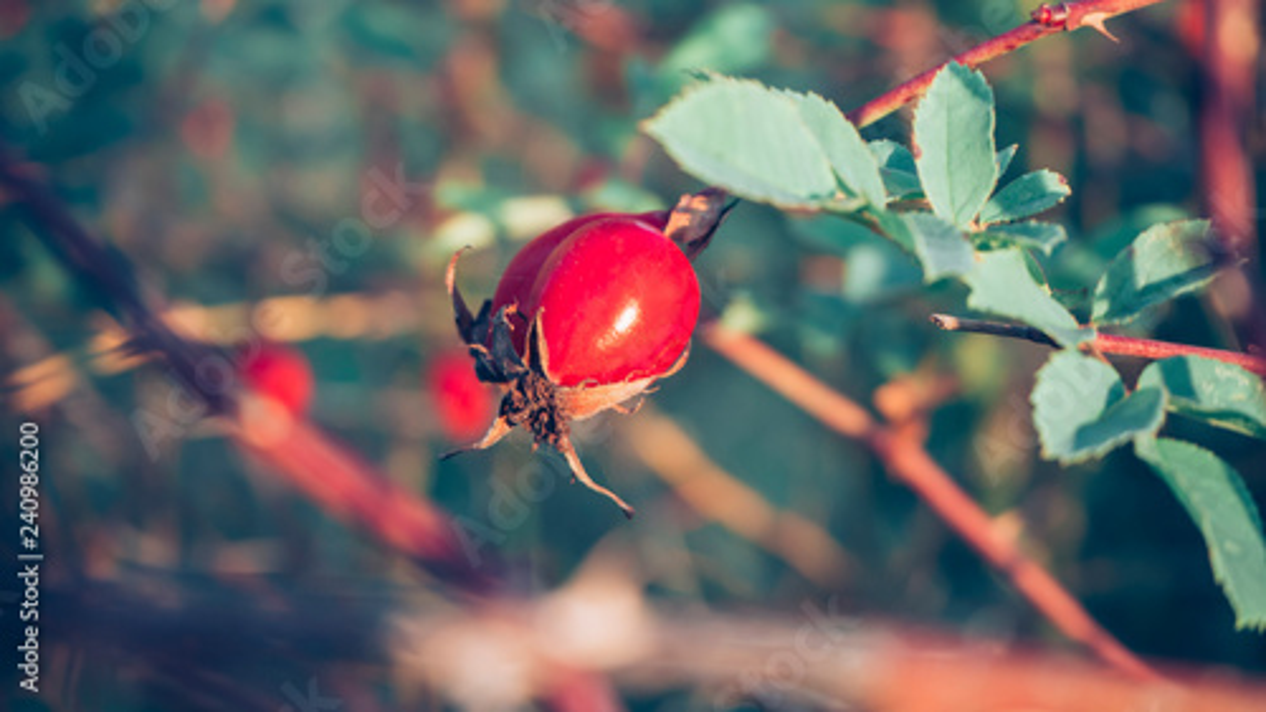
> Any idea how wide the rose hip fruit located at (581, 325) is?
around 1.5 cm
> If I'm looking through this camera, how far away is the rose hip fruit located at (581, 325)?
around 7.1 cm
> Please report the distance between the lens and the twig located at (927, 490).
around 11.4 cm
